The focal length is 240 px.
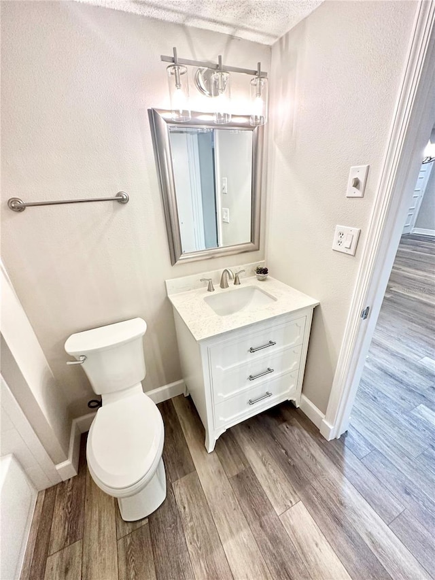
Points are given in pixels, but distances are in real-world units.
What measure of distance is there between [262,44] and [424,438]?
2439 mm

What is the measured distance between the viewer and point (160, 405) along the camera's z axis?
68.6 inches

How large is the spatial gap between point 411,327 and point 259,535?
2367 mm

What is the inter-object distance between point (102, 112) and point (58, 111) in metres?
0.17

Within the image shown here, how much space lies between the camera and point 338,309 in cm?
122

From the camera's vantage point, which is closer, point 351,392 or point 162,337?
point 351,392

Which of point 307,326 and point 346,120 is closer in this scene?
point 346,120

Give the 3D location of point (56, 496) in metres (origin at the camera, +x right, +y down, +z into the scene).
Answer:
(-0.84, 1.08, 1.25)

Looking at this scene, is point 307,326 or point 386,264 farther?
point 307,326

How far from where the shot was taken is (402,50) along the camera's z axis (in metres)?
0.78

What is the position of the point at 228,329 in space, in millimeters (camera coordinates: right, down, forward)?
(53, 186, 1128)

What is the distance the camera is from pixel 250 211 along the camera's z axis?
1573mm

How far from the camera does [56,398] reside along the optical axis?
1.33 meters

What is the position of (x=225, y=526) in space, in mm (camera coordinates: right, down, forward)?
(37, 1105, 1116)

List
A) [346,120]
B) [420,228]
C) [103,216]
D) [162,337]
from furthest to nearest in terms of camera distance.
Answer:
[420,228], [162,337], [103,216], [346,120]

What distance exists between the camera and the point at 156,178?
4.17 ft

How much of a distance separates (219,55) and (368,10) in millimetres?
619

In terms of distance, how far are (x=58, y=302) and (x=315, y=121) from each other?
1.57 m

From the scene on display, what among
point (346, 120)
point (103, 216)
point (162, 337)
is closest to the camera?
point (346, 120)

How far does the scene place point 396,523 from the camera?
1103 millimetres

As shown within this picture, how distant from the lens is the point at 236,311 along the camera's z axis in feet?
5.14

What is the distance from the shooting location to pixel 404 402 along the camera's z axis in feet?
5.49

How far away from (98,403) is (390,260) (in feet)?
5.90
